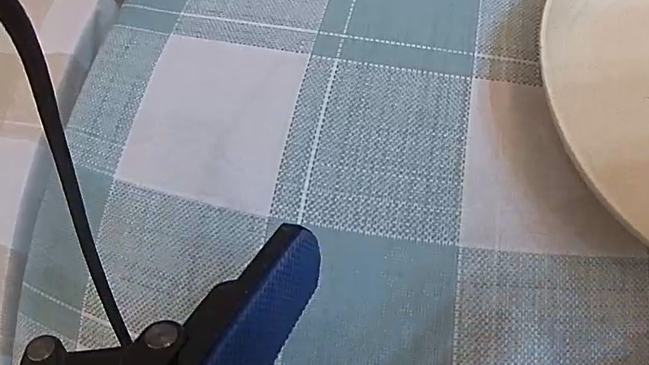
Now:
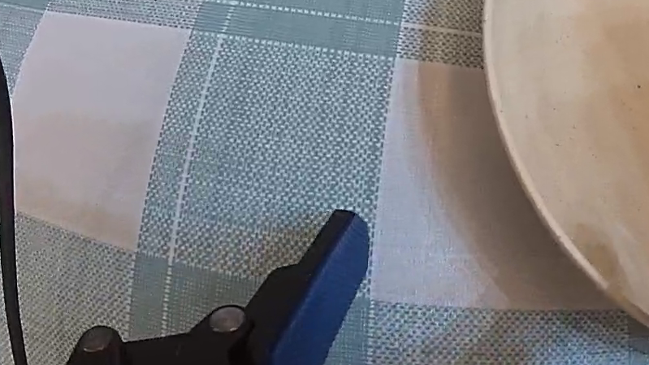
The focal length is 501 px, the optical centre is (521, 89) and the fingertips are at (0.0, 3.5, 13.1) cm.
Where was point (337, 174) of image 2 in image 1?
[433, 158]
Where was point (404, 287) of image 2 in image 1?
[484, 237]
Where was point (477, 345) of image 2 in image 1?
[539, 280]
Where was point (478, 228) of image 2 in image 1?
[541, 196]
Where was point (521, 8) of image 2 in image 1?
[563, 42]
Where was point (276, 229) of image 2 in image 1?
[387, 197]
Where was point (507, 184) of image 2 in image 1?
[564, 167]
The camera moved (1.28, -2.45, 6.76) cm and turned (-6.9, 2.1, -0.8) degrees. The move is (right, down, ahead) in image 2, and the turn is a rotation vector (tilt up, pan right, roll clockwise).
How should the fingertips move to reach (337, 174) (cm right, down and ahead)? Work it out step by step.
In image 1: (433, 158)
Lens distortion: small
Without the rotation = (433, 158) rotated by (6.9, -2.1, 0.8) degrees = (414, 96)
Disparity in y = 96 - 174 = -78 px
Pixels from centre = 96 - 89 = 7 px
Depth = (focal length · move down - pixels from centre · move ahead) / disparity = (501 · (-2.45) - 7 · 6.76) / (-78) = (-1227.45 - 47.32) / (-78) = -1274.77 / (-78) = 16.3 cm
Right of the camera ≈ -6.4 cm
Down from the camera ≈ 3.0 cm
From the fingertips = (right, down, depth) - fingertips = (-6.4, 3.0, 16.3) - (0.0, 3.5, 13.1) = (-6.4, -0.5, 3.2) cm
Between the fingers? no
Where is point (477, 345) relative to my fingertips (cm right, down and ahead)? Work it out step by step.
In image 1: (539, 280)
Lens distortion: too large to triangulate
Estimated depth ≈ 14.4 cm
Right of the camera ≈ -1.4 cm
Down from the camera ≈ 8.1 cm
From the fingertips = (right, down, depth) - fingertips = (-1.4, 8.1, 14.4) - (0.0, 3.5, 13.1) = (-1.4, 4.6, 1.3) cm
Between the fingers? no
